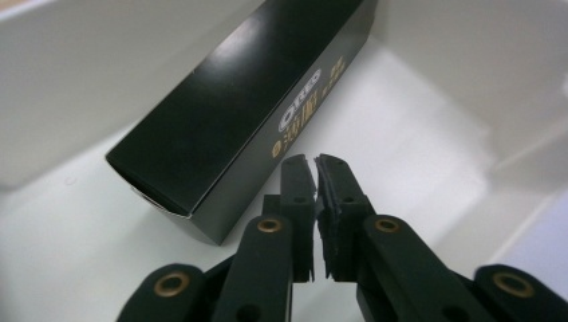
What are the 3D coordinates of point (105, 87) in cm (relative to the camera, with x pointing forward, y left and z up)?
(17.0, 10.5, 4.3)

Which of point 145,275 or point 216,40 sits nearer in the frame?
point 145,275

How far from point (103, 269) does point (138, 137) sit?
8.5cm

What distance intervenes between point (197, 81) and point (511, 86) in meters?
0.169

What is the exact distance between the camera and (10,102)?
0.147 meters

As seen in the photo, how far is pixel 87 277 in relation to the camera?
0.152 m

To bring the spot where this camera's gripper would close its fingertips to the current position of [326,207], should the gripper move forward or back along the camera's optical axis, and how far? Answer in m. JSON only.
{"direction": "back", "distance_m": 0.024}

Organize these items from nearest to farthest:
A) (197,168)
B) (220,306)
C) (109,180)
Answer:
(220,306)
(197,168)
(109,180)

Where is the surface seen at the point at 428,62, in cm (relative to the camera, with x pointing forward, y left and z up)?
(19.7, -9.8, 6.7)

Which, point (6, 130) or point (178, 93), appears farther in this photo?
point (6, 130)

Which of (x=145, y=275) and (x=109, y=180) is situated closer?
(x=145, y=275)

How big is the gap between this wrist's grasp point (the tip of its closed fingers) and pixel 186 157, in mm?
49

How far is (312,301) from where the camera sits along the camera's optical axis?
146mm

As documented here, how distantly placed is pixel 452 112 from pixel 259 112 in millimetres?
141

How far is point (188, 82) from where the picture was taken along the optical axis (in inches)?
5.14

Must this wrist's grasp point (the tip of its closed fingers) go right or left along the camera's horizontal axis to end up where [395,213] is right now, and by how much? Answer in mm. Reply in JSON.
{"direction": "right", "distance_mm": 54}

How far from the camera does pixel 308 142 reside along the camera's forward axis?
0.186 meters

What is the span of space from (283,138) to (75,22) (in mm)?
117

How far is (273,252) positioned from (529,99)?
0.557 feet

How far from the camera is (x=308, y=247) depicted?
8.0 cm

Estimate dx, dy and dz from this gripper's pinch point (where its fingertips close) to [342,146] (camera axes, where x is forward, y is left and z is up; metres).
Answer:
(0.071, -0.027, 0.017)

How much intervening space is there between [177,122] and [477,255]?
15.4cm

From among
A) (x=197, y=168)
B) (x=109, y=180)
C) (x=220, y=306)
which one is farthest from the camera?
(x=109, y=180)

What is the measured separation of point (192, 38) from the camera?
18.2cm

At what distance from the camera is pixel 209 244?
158 mm

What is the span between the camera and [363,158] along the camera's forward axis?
0.181m

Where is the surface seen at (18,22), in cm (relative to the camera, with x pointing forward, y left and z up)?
(12.9, 11.9, 6.2)
